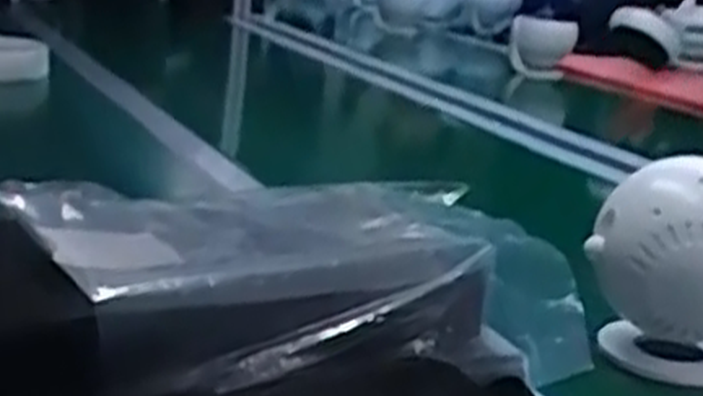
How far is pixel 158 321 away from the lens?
435 mm

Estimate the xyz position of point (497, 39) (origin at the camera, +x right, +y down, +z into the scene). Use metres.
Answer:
(0.330, -0.358, 2.389)

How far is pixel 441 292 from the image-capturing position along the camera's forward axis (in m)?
0.49

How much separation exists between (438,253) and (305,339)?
78 mm

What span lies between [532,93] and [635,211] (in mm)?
1237

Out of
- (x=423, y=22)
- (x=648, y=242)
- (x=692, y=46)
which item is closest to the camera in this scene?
(x=648, y=242)

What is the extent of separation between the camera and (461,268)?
502mm

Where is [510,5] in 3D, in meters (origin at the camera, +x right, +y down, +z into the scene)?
(0.345, -0.417, 2.288)

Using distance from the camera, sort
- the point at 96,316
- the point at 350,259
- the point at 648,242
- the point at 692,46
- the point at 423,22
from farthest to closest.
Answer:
the point at 423,22 > the point at 692,46 > the point at 648,242 > the point at 350,259 > the point at 96,316

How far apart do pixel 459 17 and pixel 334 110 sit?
2.537 feet

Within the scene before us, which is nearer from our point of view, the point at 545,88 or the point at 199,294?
the point at 199,294

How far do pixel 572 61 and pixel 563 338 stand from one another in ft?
4.27

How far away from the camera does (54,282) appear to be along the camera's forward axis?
42.6 centimetres

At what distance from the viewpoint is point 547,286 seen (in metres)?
0.53

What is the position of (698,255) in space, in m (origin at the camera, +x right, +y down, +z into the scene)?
(0.197, 0.032, 0.592)

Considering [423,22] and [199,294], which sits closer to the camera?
[199,294]

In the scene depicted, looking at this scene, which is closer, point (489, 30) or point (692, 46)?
point (692, 46)

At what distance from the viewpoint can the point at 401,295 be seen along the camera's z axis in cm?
48.1

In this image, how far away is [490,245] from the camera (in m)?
0.52

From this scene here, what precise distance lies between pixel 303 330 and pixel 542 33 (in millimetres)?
1357

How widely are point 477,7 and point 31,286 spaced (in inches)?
76.03

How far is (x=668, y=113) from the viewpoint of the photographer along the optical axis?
1611mm

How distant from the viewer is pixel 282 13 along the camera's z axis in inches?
108.53
